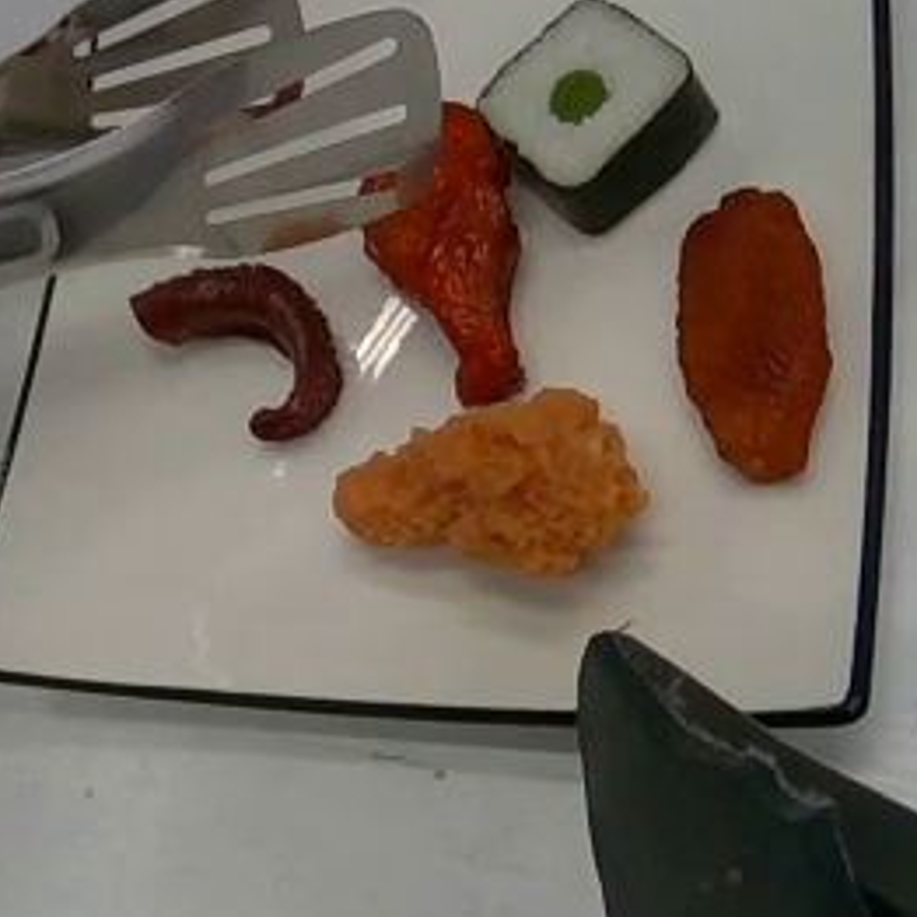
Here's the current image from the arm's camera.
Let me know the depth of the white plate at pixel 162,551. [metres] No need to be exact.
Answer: It's about 0.34 m away.
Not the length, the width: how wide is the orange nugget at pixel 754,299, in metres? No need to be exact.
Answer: That'd be about 0.03 m.
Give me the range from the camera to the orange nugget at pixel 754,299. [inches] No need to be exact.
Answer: I'd say 11 in.
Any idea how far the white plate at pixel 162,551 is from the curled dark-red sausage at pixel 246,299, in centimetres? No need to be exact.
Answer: About 7 cm apart.
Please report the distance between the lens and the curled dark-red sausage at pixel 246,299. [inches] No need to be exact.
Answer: Approximately 14 in.
